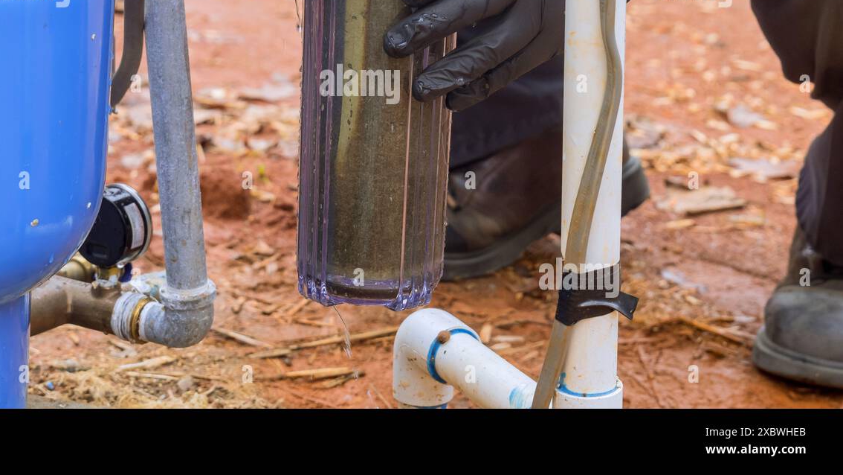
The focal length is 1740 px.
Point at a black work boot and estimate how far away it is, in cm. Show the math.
Location: (514, 204)
Edges: (446, 240), (627, 150)
Size in pixels = √((627 − 446)² + (240 − 150)²) = 202 px
Real size ≈ 18.7 cm
Depth = focal length × real size ÷ size in pixels = 1740 × 18.7 ÷ 202 = 161.1 cm
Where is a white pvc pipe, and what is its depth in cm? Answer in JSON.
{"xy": [578, 139], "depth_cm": 93.7}
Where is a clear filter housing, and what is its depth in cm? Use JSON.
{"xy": [372, 85], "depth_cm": 99.4}
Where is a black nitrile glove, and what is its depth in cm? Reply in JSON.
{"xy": [493, 1], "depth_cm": 100.0}
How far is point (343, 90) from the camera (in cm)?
99.9
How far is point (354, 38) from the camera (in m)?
0.986
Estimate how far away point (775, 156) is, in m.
1.984
